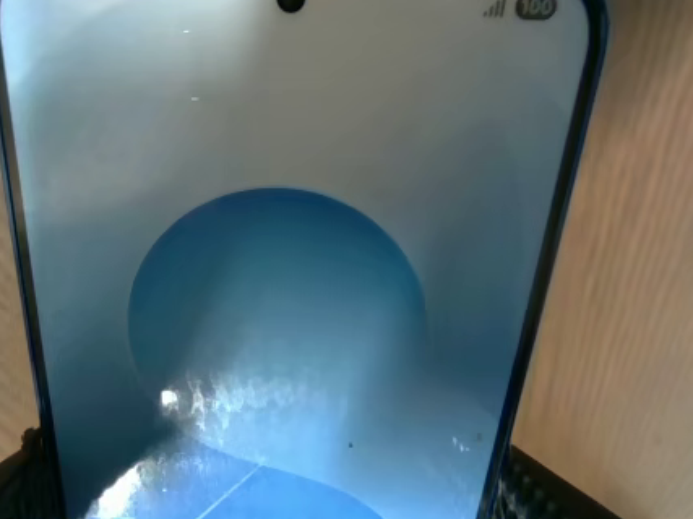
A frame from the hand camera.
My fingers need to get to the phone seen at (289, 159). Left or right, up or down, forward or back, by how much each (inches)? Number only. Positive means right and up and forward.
(0.1, 2.2, 0.0)
